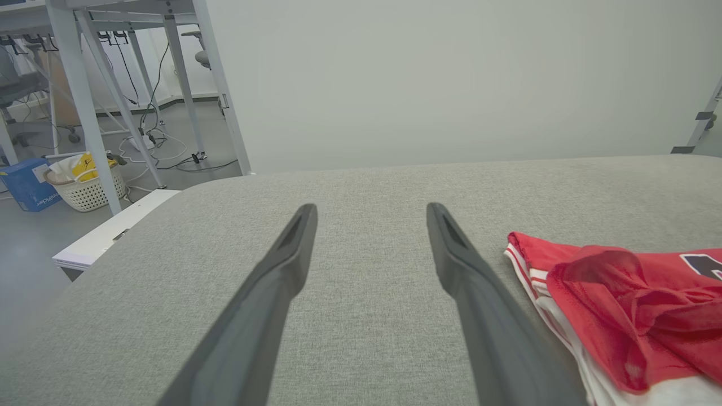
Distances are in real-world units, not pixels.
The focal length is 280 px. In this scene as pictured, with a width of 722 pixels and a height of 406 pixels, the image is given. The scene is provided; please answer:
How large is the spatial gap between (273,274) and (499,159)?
0.77m

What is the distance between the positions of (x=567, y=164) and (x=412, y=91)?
0.35 m

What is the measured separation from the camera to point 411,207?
356mm

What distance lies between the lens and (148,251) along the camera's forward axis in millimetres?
331

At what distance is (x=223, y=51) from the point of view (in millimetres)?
619

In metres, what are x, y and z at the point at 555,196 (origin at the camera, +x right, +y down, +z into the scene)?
(0.259, 0.005, 0.361)

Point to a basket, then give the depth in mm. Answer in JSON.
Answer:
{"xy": [84, 184], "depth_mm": 1113}

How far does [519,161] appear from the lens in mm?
488

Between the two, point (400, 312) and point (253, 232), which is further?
point (253, 232)

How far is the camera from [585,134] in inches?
26.77

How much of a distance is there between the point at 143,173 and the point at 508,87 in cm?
168.4

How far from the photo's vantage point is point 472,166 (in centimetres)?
47.2

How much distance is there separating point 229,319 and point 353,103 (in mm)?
653

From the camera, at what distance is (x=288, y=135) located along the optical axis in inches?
28.20

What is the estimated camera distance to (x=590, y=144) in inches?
27.24

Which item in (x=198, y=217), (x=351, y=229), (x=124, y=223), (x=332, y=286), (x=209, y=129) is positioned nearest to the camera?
(x=332, y=286)

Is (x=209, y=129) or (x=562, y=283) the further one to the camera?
(x=209, y=129)

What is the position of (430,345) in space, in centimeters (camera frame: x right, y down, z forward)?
(5.3, 11.7, 20.9)
